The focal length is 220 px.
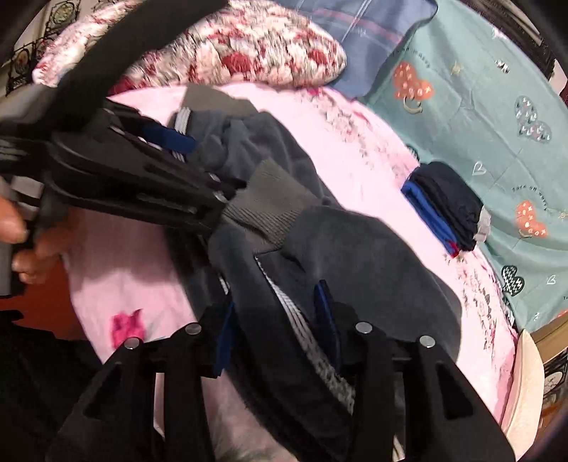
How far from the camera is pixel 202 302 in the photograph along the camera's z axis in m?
0.122

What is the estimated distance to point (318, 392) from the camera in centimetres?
8.5

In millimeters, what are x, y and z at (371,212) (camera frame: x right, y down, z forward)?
(141, -31, 319)

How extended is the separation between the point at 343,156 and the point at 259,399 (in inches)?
15.61

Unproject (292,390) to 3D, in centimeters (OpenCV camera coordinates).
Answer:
(0.6, 7.8, 8.7)

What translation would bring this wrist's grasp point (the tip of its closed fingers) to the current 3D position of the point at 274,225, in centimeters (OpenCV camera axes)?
(-0.5, -4.1, 0.7)

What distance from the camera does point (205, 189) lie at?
0.291 ft

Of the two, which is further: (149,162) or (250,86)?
(250,86)

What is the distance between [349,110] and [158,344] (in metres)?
0.694

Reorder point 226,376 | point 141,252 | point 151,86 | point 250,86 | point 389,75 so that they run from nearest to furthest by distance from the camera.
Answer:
point 226,376, point 141,252, point 151,86, point 250,86, point 389,75

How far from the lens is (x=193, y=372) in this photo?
53mm

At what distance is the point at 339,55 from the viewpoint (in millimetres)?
492

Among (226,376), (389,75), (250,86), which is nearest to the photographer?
(226,376)

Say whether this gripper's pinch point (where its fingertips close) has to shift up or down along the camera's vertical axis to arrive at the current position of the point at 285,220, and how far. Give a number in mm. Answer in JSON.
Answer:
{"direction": "up", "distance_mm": 44}

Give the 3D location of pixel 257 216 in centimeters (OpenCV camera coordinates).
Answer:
(-1.5, -1.0, 13.5)

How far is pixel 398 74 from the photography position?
49.0 cm

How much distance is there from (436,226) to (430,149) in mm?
322

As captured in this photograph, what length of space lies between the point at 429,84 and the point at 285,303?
29.02 inches

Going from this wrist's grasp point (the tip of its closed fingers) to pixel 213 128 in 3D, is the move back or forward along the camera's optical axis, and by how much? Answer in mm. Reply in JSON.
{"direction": "forward", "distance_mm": 64}

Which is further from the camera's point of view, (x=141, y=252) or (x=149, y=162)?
(x=141, y=252)

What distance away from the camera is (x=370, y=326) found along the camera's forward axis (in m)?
0.075

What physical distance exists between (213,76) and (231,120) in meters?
0.244

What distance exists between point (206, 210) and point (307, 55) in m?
0.596

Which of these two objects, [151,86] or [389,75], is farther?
[389,75]

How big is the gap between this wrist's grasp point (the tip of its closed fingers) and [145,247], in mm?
101

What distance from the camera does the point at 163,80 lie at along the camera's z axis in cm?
27.2

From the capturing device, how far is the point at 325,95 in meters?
0.565
